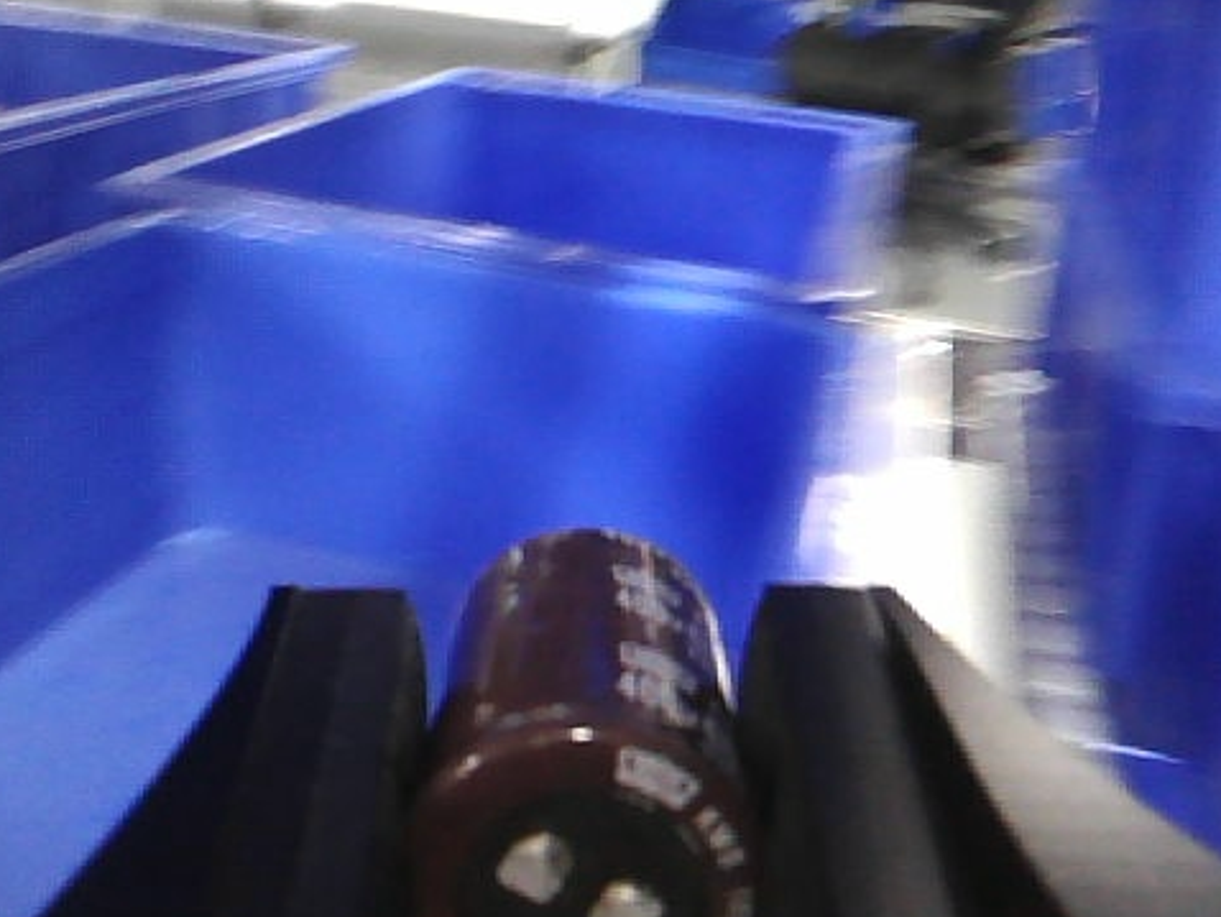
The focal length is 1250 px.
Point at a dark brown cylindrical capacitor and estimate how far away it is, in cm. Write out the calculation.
Pixel: (591, 721)
Endpoints: (427, 758), (739, 758)
Span in pixels = 739 - 427 = 312 px
Real span: about 2.6 cm
Distance from the camera = focal length * real span / span in pixels = 1250 * 2.6 / 312 = 10.4 cm
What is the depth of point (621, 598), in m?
0.127
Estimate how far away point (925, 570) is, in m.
0.692
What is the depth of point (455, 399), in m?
0.550
